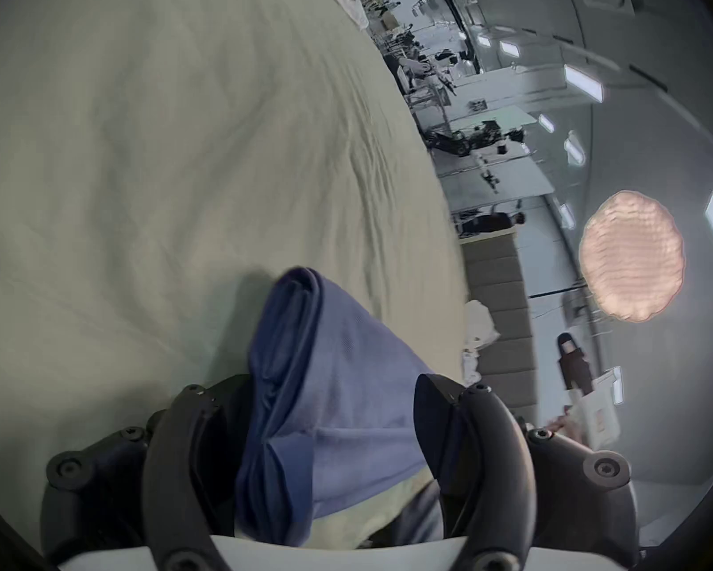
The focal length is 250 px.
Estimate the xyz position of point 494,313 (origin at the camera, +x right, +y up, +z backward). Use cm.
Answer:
(70.4, -15.3, -116.0)

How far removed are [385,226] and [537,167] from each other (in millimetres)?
3698

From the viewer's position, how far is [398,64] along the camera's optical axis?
2.674 meters

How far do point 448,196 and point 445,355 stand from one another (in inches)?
122.19

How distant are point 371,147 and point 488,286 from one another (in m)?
1.215

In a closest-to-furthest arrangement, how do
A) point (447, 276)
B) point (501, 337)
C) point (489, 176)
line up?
point (447, 276), point (501, 337), point (489, 176)

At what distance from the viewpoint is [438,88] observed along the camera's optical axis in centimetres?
296.8

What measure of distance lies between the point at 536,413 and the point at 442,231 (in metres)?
0.961

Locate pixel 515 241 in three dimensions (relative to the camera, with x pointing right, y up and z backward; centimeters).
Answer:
(94.8, 24.6, -129.0)

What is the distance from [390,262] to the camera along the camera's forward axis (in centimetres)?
26.3

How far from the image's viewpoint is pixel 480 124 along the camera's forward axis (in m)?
2.284

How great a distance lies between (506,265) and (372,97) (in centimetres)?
124.1

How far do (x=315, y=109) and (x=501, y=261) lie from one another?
4.586 ft

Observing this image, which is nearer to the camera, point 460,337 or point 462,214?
point 460,337

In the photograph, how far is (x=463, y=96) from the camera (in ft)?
13.635

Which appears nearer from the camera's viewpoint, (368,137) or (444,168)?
(368,137)

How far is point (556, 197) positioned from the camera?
19.807 ft

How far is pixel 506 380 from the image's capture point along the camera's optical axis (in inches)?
39.26

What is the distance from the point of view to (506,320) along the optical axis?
1.119 metres

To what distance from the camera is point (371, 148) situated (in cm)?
26.6

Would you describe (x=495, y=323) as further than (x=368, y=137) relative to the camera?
Yes

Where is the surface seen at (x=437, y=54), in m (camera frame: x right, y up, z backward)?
(1.293, 3.409, -2.543)

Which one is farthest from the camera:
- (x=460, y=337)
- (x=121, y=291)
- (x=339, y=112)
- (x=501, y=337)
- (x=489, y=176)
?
(x=489, y=176)
